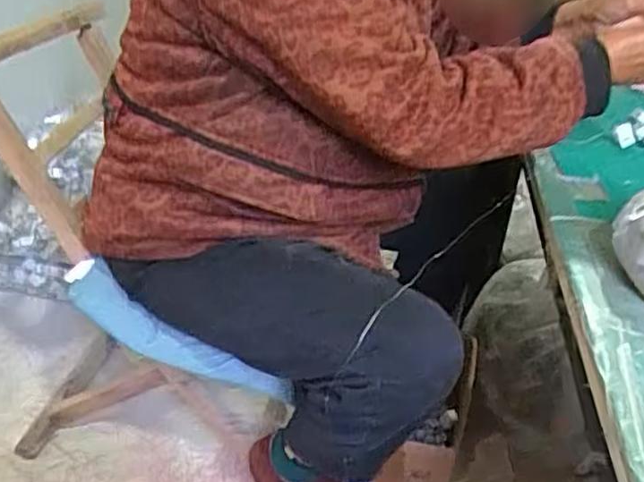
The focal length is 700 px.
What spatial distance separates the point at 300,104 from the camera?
709mm

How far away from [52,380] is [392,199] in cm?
78.0

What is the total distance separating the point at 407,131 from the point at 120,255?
14.49 inches

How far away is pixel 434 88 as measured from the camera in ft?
2.092

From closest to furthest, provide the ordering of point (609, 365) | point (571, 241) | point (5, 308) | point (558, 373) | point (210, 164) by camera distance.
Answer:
point (609, 365) < point (571, 241) < point (210, 164) < point (558, 373) < point (5, 308)

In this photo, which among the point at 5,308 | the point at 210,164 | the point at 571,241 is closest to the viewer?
the point at 571,241

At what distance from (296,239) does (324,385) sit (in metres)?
0.169

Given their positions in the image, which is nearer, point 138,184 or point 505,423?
point 138,184

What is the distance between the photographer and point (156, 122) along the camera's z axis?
768 mm

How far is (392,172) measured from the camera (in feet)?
2.669

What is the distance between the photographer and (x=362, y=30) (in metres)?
0.613

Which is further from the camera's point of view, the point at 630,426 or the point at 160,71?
the point at 160,71

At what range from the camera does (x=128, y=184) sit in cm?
79.3

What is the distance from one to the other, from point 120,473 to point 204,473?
5.12 inches

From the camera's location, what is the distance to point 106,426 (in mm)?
1160

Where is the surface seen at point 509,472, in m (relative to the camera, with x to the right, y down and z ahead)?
(0.289, 0.358, 1.063)

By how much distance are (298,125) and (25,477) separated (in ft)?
2.383

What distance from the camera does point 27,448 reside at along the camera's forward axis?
3.633 ft

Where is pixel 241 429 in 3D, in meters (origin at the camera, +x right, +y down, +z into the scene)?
(-0.122, 0.286, 1.064)

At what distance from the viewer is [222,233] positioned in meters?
0.776

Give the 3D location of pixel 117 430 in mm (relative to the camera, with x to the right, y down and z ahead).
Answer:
(-332, 310, 1156)

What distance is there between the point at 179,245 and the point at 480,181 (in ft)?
1.356

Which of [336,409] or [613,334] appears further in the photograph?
[336,409]
